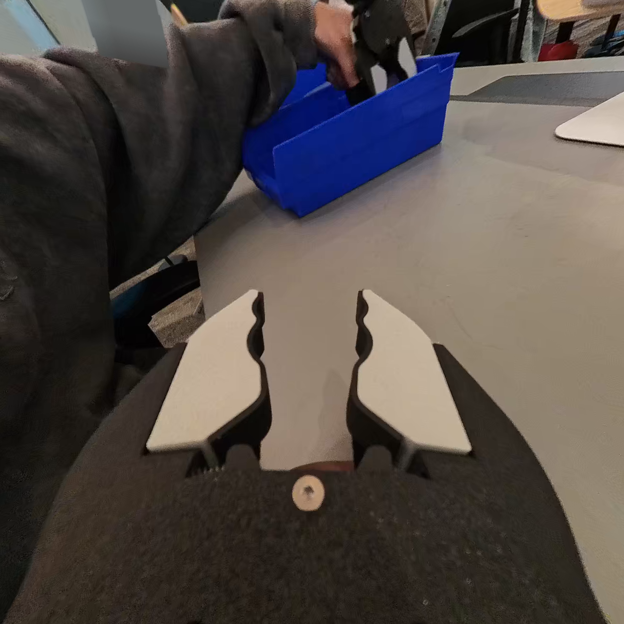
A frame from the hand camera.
Q1. Which is closer to where the photo was taken from, the spot at pixel <173, 336> or the spot at pixel <32, 433>? Format: JSON
A1. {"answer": "spot at pixel <32, 433>"}

Q2. Determine whether the spot at pixel <461, 20> is positioned at a distance of less than 27 inches from the camera. Format: JSON
A2. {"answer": false}

Q3. How much distance lies between the spot at pixel <173, 336> and the spot at pixel <177, 115>, point to point? Report lengths in inches. Format: JSON
A3. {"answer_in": 53.4}

Q4. How big is the depth gap between the spot at pixel <177, 115> and the spot at pixel <195, 340>? Report lengths in inches. Format: JSON
A4. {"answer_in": 9.7}

Q5. How far would I have to move to get from the spot at pixel <32, 433> to the spot at pixel <192, 24> in a straight line? Report lengths in inches. Format: JSON
A5. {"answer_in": 19.0}

Q6. The spot at pixel <195, 340> to the spot at pixel <139, 92>, how far? Report lengths in inches. Format: JSON
A6. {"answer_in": 15.4}

Q7. distance from camera to the spot at pixel <139, 92>? Report lengths in inches. Format: JSON
A7. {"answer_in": 12.4}

